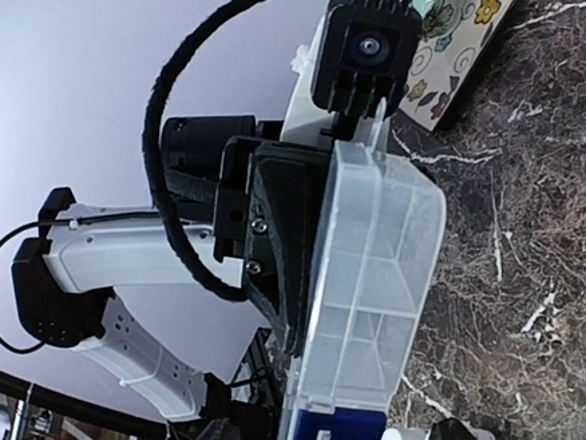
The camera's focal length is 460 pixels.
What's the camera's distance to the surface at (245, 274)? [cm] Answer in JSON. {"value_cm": 20.9}
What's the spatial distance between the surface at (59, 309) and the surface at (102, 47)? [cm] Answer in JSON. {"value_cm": 42.1}
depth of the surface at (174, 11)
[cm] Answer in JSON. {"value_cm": 62.0}
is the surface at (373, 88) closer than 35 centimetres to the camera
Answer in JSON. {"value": true}
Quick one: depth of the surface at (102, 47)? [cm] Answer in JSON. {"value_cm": 61.3}
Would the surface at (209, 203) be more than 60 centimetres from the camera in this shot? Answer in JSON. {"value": false}
